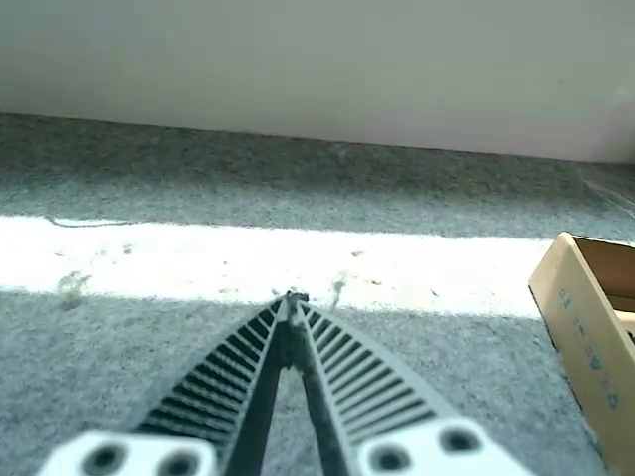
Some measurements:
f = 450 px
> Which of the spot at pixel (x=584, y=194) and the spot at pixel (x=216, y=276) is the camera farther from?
The spot at pixel (x=584, y=194).
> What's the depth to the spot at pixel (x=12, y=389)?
Approximately 8.5 inches.
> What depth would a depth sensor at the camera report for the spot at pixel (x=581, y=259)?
Approximately 11.2 inches.
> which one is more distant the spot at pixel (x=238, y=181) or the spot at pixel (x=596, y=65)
The spot at pixel (x=596, y=65).
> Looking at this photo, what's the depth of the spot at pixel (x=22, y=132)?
Approximately 15.1 inches.
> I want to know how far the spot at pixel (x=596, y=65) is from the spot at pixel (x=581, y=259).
Approximately 10.9 inches.
